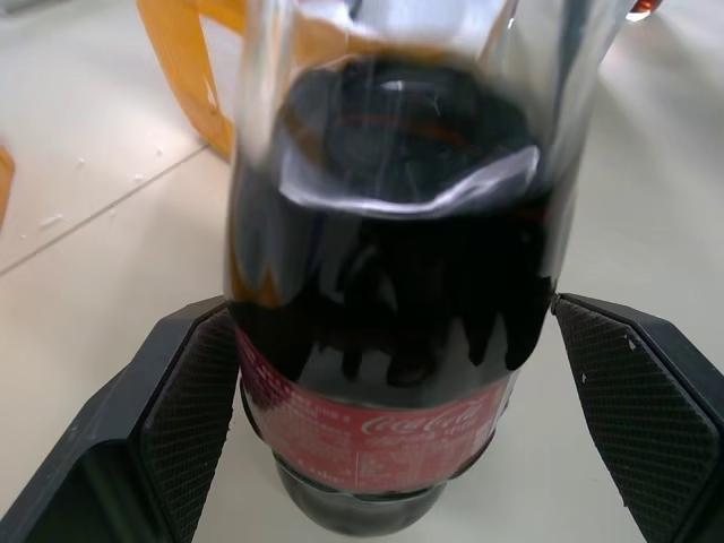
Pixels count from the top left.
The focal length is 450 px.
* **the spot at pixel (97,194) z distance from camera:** 22 centimeters
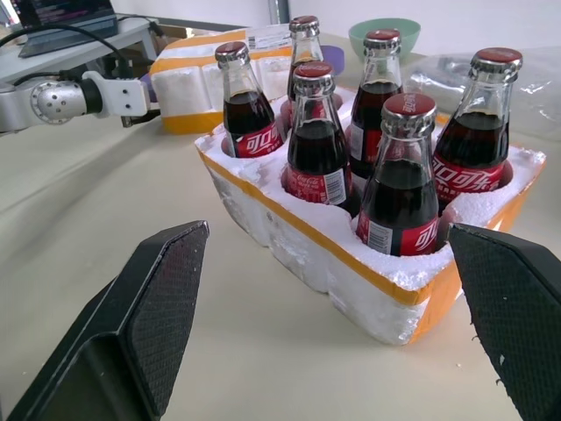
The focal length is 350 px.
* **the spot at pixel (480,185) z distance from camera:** 23 centimeters
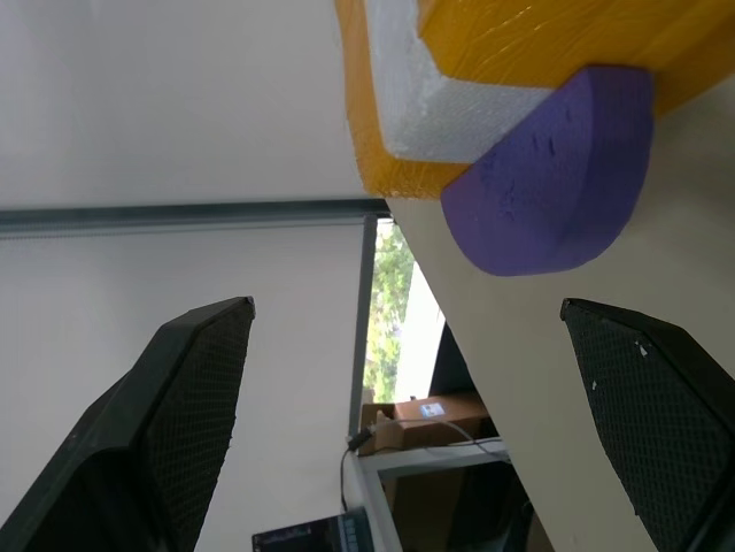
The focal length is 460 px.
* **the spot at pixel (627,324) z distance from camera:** 8 centimeters
